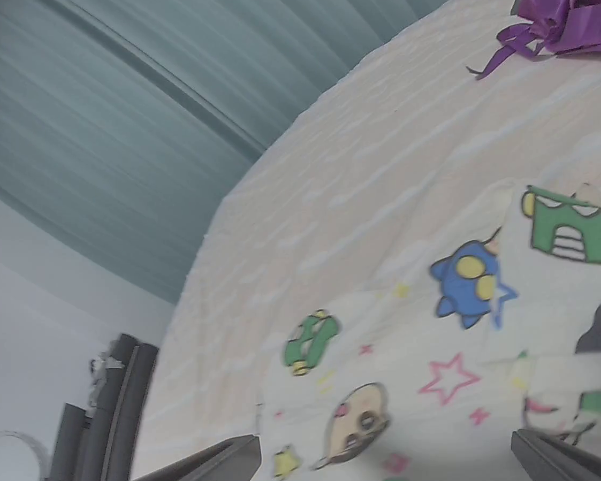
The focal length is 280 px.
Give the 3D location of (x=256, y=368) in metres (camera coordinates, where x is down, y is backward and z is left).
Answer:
(0.133, -0.281, 0.052)

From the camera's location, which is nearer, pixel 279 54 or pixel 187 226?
pixel 279 54

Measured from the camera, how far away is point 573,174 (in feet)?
0.387

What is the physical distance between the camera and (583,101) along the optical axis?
0.449 feet

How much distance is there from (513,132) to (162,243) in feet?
6.976

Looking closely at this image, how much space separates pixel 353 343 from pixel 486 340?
0.245 feet

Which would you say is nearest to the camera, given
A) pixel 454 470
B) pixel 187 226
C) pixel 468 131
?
pixel 454 470

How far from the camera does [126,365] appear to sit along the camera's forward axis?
1.845 metres

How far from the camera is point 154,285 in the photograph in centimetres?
225.1

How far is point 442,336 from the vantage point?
0.111 meters

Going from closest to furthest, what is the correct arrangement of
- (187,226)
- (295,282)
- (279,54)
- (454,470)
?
(454,470) → (295,282) → (279,54) → (187,226)

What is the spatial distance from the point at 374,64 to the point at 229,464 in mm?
952

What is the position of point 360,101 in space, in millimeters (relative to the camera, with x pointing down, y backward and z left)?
(-308, -585, -117)

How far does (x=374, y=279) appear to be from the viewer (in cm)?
21.1

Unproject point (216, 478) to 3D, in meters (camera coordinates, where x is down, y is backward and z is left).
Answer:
(0.063, -0.061, 0.028)

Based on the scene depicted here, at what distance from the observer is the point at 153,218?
184.3 centimetres

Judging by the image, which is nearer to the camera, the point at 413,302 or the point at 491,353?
the point at 491,353

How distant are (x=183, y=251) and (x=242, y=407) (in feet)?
6.266

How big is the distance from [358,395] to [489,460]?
0.239 ft

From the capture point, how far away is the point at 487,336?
9.3cm

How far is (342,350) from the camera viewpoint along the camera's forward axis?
0.149 meters

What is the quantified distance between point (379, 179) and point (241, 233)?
44.2 cm

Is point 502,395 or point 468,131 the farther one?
point 468,131
